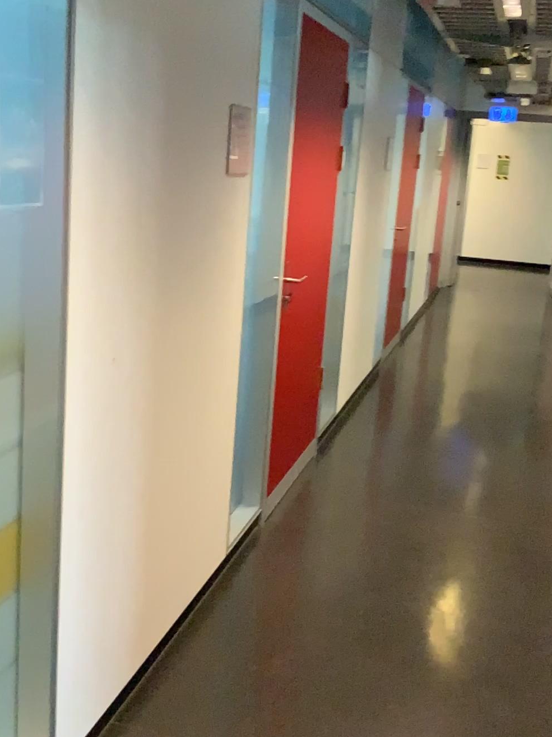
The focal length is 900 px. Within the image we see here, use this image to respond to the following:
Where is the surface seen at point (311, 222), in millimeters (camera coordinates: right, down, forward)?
(167, -692, 4213)

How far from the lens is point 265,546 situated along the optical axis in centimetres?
370

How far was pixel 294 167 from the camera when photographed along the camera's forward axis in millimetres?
3870

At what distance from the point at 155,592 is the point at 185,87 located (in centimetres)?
149

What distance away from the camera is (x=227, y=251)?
300 centimetres

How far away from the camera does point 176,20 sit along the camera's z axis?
2.28 m

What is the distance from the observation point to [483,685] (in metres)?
2.80

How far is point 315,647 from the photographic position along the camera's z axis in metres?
2.97

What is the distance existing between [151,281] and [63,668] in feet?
3.23

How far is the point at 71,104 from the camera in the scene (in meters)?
1.85

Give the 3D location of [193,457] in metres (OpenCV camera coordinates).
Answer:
(-0.27, 0.29, 2.92)

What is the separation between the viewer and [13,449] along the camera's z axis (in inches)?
78.5

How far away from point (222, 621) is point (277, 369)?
4.11 ft

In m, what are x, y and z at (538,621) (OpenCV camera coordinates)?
(0.93, 0.90, 3.21)

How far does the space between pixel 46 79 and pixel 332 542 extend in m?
2.46

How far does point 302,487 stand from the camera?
4340mm

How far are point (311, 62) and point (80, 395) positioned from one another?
231 centimetres

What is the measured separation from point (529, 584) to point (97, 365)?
2118mm
